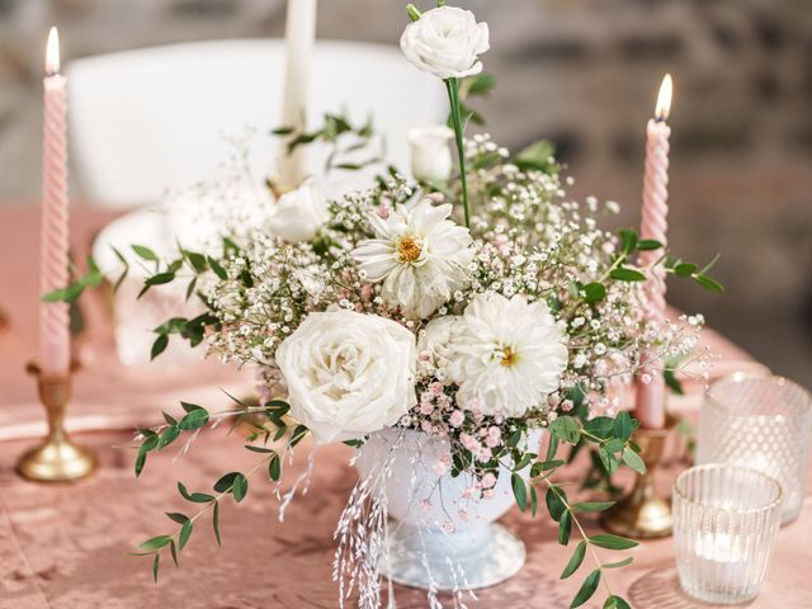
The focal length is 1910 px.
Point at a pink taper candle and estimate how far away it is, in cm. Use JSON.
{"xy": [647, 259], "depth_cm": 130.2}
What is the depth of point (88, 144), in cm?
212.9
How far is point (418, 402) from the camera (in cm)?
117.0
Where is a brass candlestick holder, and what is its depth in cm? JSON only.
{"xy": [643, 492], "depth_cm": 135.2}
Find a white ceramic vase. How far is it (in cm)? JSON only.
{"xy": [440, 517], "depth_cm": 124.9}
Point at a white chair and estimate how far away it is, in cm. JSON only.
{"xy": [220, 100], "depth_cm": 218.7}
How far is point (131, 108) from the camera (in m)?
2.136
